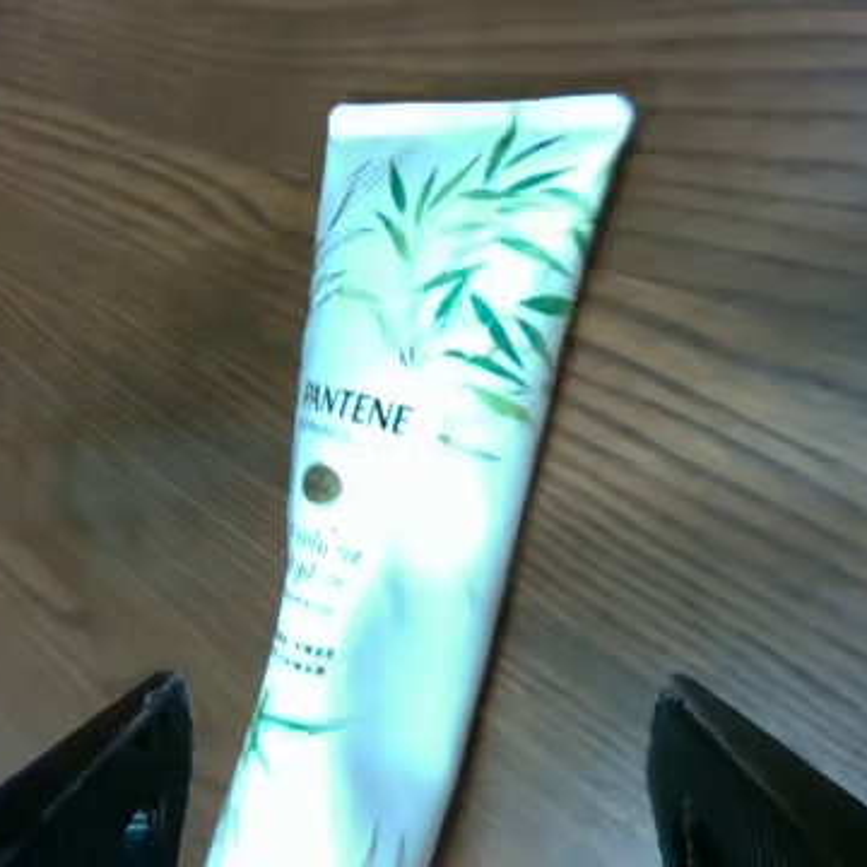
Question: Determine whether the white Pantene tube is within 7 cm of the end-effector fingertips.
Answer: No.

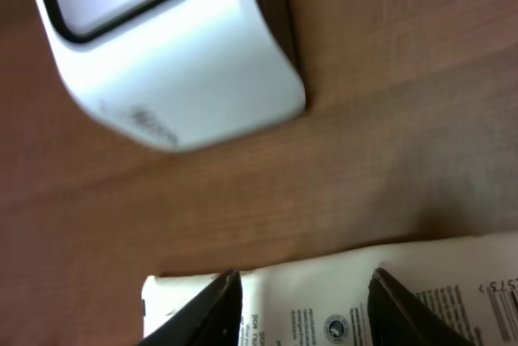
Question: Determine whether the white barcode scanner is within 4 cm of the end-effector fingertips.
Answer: No.

